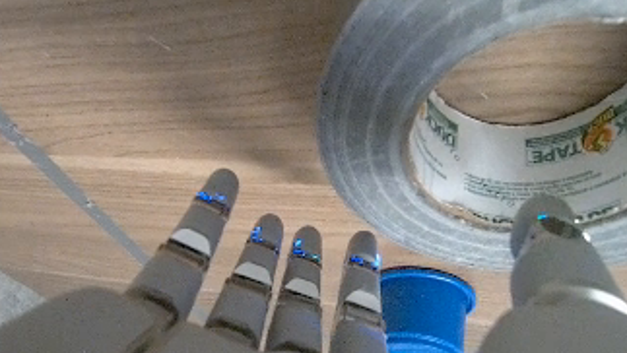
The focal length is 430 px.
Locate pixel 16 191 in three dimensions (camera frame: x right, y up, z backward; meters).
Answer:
(-0.216, -0.012, -0.320)

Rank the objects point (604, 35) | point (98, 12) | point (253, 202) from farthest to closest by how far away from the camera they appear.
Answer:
point (253, 202)
point (98, 12)
point (604, 35)

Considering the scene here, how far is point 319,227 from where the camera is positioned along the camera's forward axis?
27.5 cm

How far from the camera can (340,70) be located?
113 mm

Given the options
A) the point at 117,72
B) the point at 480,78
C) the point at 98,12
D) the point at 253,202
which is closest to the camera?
the point at 480,78

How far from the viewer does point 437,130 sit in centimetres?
16.1

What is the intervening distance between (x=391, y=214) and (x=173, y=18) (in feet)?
0.360

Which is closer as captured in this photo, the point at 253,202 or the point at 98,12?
the point at 98,12

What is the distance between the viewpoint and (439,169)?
0.155m

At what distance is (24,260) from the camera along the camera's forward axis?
43.3cm

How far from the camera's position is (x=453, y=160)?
0.162 meters

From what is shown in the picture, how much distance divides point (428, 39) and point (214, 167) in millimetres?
170

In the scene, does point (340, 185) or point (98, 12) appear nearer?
point (340, 185)

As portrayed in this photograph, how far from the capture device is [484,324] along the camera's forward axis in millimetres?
340

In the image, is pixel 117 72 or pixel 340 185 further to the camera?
pixel 117 72

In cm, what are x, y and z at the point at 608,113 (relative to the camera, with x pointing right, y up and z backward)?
(10.2, 1.9, -15.3)

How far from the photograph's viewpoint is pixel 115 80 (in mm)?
212

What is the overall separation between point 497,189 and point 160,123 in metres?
0.165

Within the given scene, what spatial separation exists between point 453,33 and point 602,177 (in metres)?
0.084

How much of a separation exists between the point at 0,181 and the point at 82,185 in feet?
0.228

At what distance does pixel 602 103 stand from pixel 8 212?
1.319 ft

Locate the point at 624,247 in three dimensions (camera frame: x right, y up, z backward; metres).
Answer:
(0.105, -0.023, -0.142)

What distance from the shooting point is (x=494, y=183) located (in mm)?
161
